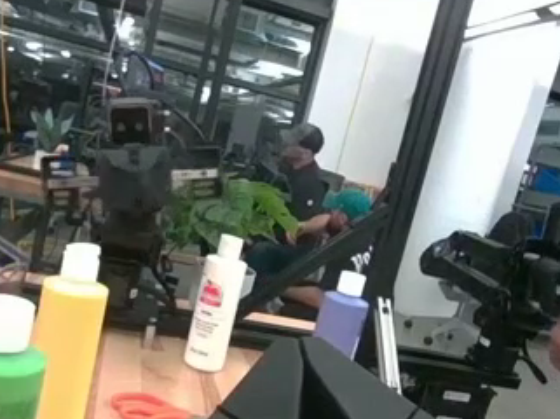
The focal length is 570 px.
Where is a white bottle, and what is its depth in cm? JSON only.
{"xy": [224, 269], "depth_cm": 65.4}
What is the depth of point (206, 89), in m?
3.536
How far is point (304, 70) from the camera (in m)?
4.054
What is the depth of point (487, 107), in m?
3.693
